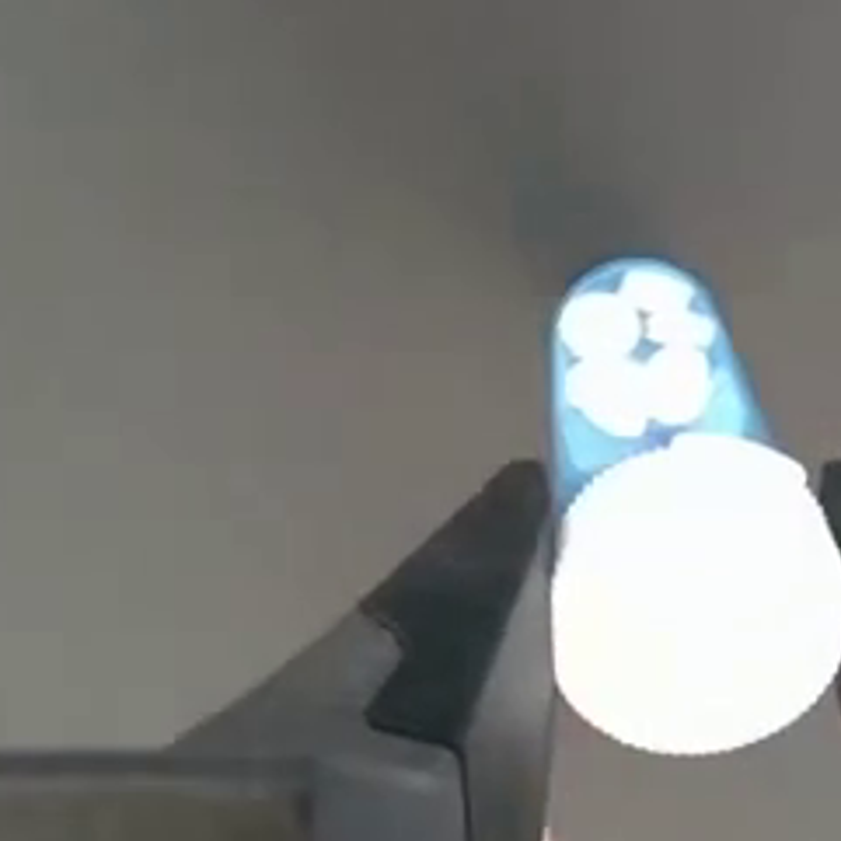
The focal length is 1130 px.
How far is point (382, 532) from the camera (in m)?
0.18
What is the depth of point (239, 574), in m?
0.18
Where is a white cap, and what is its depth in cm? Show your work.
Position in the image: (699, 591)
Edge pixels: (701, 437), (701, 752)
Apparent size = 752 - 437 = 315 px
True size ≈ 2.6 cm
Depth = focal length · true size / apparent size = 1130 · 2.6 / 315 = 9.3 cm
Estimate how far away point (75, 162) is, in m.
0.14
